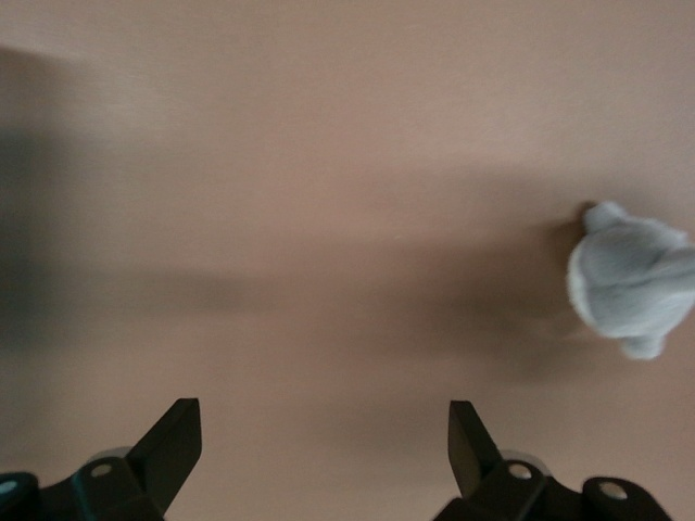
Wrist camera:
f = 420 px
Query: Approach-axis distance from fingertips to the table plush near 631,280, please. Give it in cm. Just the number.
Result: 10.6
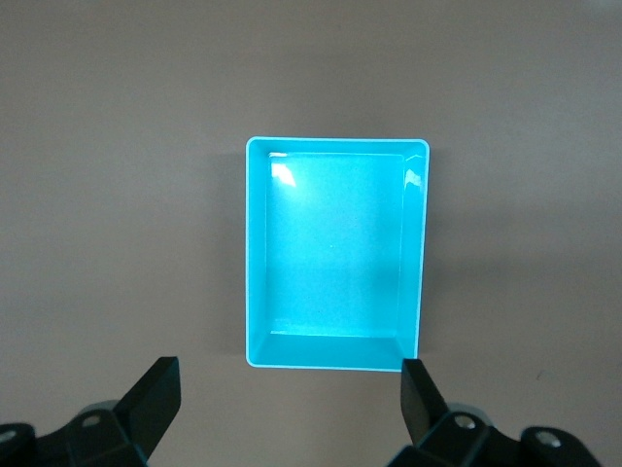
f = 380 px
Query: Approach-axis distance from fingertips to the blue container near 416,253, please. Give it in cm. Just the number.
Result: 37.8
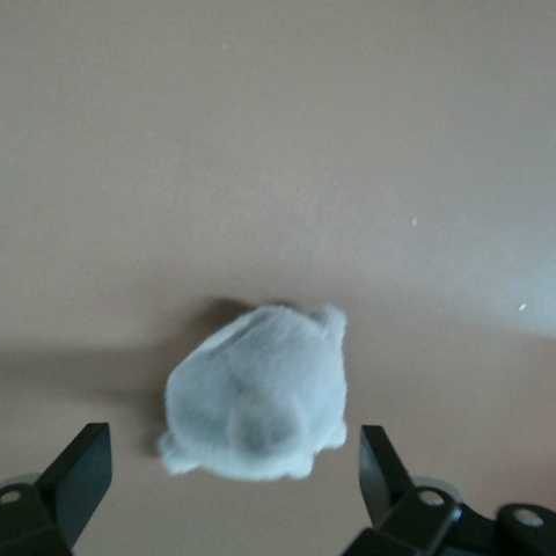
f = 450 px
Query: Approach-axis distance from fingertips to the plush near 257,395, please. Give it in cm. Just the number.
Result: 2.9
